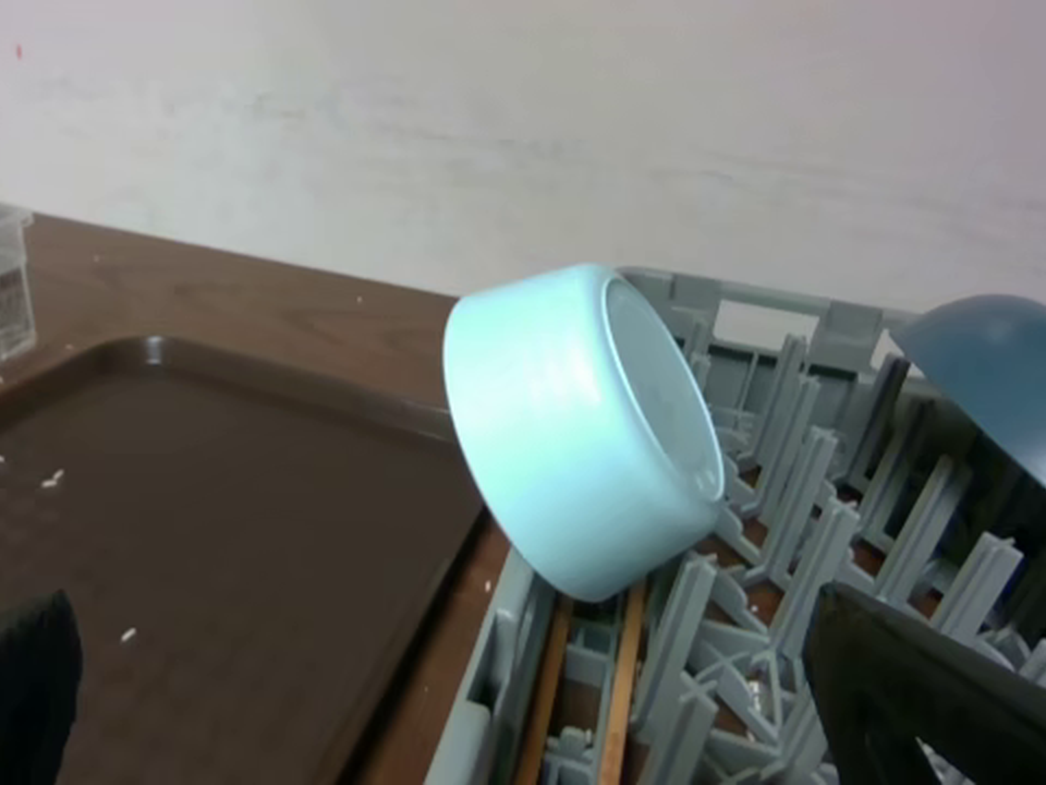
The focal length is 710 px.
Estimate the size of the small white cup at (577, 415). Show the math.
True span ≈ 10.0 cm
Edge pixels: (512, 283), (653, 566)
Apparent span = √((653 − 512)² + (566 − 283)²) = 316 px
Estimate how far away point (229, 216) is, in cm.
69.2
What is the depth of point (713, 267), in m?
0.562
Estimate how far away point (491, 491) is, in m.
0.205
